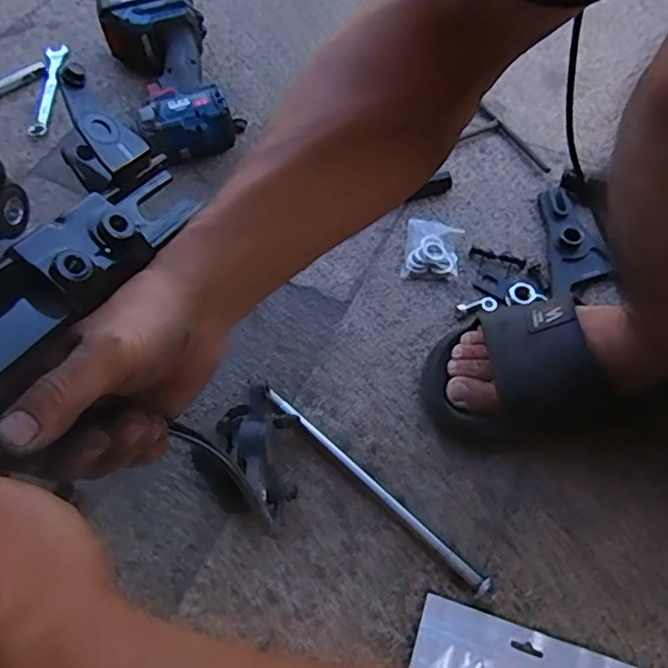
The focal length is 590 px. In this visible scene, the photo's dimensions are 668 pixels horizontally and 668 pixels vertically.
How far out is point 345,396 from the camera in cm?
53.3

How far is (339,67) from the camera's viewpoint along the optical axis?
0.309m

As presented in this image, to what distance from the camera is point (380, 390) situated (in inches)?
21.06

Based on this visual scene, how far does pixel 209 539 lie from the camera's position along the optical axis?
18.42 inches

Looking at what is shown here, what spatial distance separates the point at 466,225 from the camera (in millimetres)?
623

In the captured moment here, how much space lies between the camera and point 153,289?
285 mm

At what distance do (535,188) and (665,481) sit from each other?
329 mm

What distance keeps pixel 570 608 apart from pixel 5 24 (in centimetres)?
94.4

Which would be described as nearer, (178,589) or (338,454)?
(178,589)

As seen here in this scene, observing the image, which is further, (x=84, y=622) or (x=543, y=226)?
(x=543, y=226)

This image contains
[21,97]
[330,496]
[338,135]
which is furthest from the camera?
[21,97]

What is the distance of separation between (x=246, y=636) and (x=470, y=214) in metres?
0.453

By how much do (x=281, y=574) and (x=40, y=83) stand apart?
2.139 ft

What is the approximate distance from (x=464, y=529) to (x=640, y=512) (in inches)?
5.67

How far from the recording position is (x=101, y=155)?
12.40 inches

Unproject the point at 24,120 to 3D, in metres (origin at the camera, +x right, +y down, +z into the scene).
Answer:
(-0.370, -0.256, 0.704)

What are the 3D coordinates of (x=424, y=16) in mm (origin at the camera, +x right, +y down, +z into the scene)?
(45, -158, 293)

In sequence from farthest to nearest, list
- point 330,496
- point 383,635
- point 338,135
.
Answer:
point 330,496 → point 383,635 → point 338,135

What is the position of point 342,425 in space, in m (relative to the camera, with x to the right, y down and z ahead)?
(0.008, 0.080, 0.519)

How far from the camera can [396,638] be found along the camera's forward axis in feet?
1.436

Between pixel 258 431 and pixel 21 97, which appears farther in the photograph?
pixel 21 97

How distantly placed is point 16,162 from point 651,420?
2.341 feet

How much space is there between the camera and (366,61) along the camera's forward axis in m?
0.302
